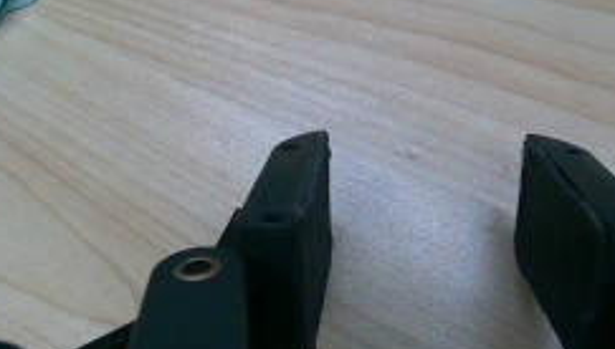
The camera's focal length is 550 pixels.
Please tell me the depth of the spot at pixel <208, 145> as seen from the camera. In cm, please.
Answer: 12.5
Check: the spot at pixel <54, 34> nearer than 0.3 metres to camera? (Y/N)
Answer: Y
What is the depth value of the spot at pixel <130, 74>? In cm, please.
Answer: 13.7
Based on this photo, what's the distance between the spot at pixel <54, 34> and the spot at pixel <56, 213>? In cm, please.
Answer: 5.2
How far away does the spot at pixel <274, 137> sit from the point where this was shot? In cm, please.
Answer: 12.4
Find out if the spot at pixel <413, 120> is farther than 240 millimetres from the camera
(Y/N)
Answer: N
